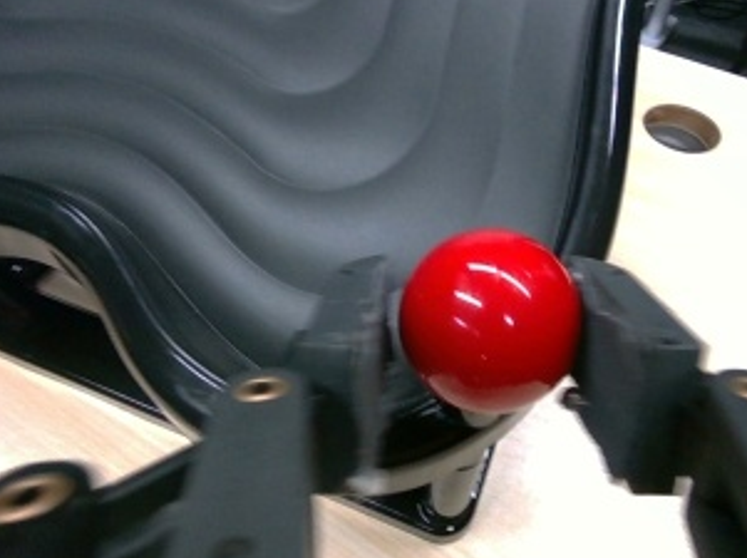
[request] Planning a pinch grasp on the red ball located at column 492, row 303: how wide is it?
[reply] The red ball located at column 492, row 303: about 3.1 centimeters.
